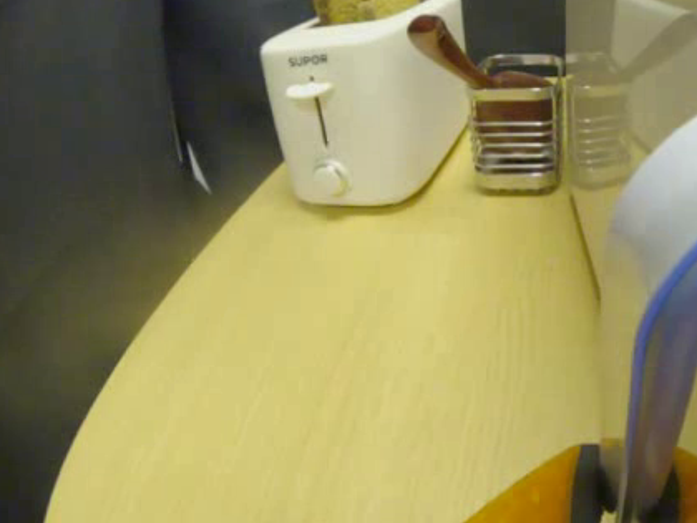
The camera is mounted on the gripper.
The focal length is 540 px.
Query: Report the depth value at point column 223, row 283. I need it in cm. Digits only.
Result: 44.1
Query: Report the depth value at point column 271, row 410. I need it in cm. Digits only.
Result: 31.4
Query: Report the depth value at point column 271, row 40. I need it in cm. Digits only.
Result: 40.8
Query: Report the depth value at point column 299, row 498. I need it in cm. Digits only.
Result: 25.7
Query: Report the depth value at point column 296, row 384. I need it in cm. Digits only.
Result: 32.6
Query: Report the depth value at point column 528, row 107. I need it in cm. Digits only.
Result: 37.5
